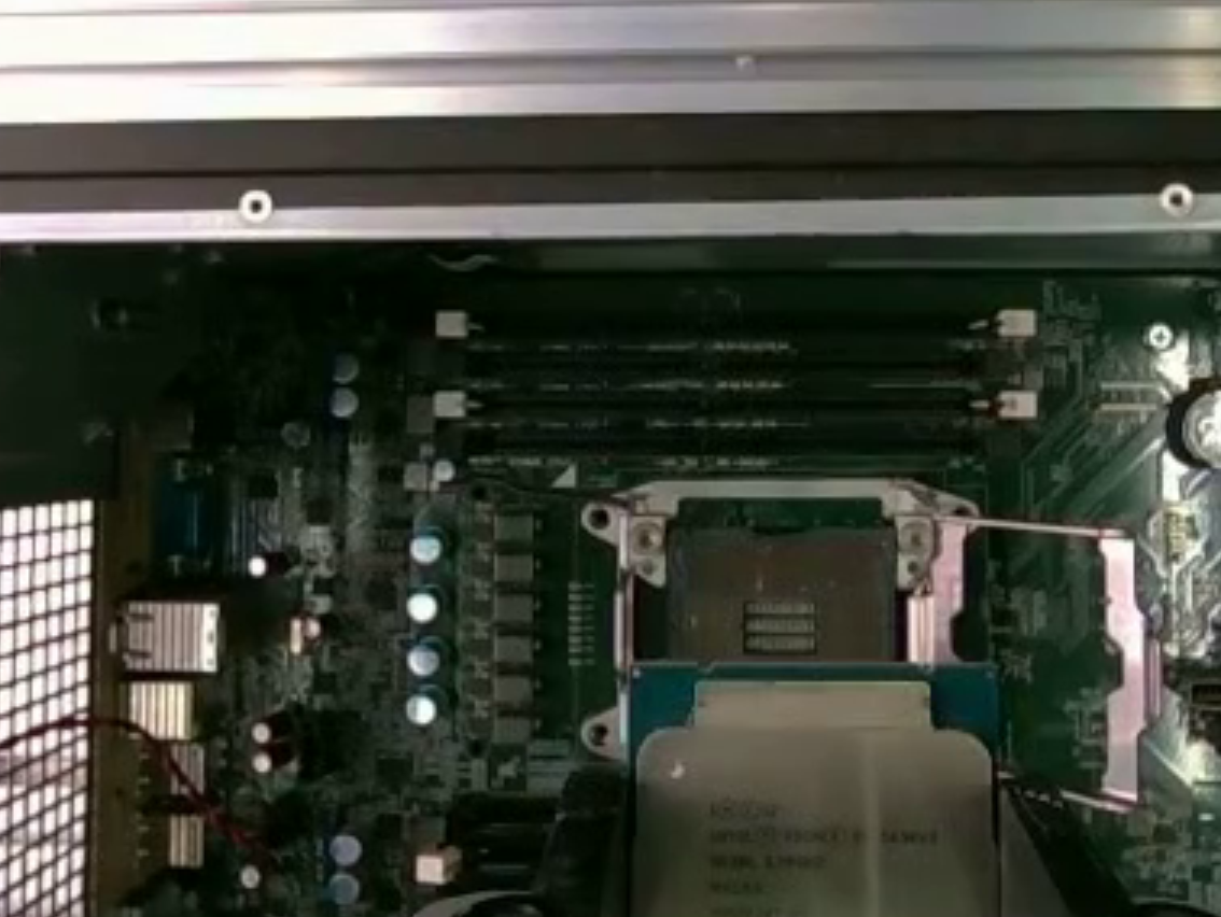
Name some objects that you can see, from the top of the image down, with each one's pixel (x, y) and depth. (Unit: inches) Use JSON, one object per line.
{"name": "black RAM slot", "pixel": [873, 350], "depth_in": 13.2}
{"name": "black RAM slot", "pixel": [770, 389], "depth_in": 13.2}
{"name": "black RAM slot", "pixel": [744, 411], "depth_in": 13.2}
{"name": "black RAM slot", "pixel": [793, 431], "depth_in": 13.2}
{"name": "black RAM slot", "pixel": [641, 460], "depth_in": 13.2}
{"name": "metal CPU socket", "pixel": [809, 595], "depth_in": 13.0}

